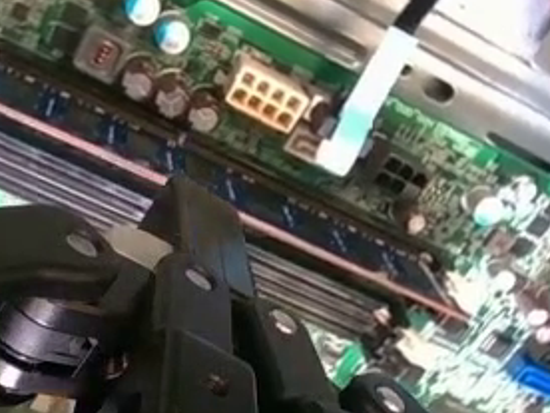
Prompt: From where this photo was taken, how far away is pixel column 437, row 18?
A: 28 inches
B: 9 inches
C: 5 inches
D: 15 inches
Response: B

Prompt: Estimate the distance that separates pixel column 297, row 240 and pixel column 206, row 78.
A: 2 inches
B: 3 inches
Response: A

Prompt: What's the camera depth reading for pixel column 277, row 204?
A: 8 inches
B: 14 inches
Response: A

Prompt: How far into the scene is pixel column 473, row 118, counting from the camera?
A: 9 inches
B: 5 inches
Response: A

